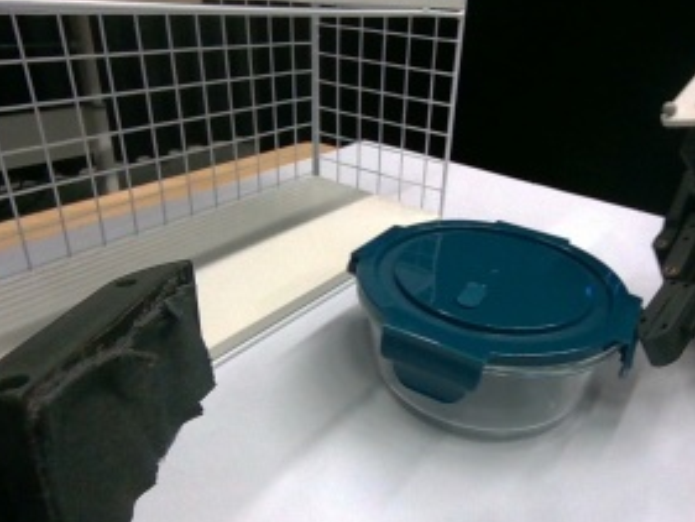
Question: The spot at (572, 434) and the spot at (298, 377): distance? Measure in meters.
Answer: 0.156

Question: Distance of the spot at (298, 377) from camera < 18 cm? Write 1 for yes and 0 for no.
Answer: 0

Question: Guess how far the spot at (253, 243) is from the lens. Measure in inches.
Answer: 17.0

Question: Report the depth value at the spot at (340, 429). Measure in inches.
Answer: 11.0

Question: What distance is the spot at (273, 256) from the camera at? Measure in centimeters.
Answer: 41.4

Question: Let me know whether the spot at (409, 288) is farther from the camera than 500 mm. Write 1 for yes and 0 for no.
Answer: 0

